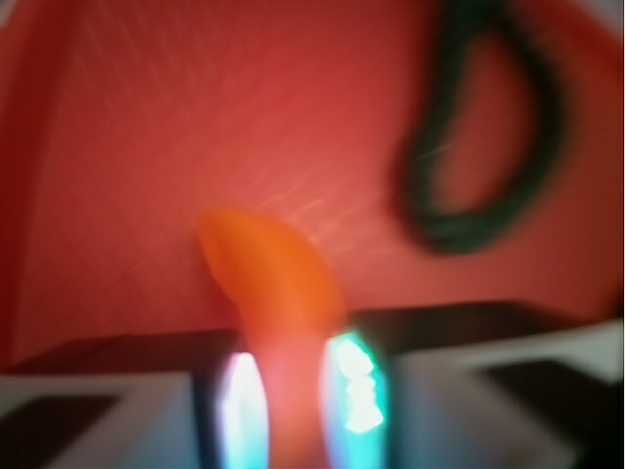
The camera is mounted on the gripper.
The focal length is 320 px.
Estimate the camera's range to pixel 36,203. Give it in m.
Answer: Around 0.089 meters.
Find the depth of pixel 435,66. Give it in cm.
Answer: I'd say 10.4 centimeters.
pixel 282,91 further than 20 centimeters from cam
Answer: nope
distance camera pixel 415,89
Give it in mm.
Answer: Depth: 107 millimeters.
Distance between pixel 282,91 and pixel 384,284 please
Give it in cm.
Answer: About 6.9 centimeters.
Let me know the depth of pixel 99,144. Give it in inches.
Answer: Looks like 3.6 inches.
